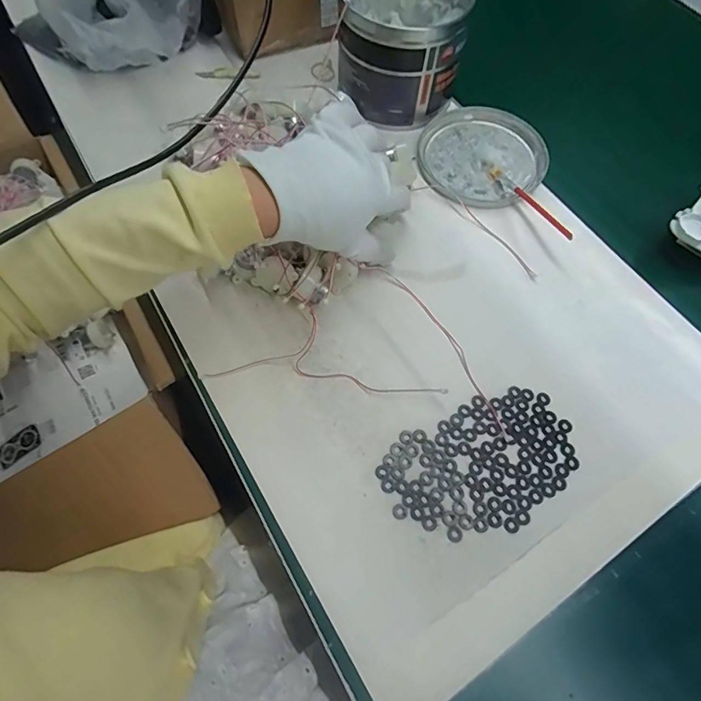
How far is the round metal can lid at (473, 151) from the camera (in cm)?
46.1
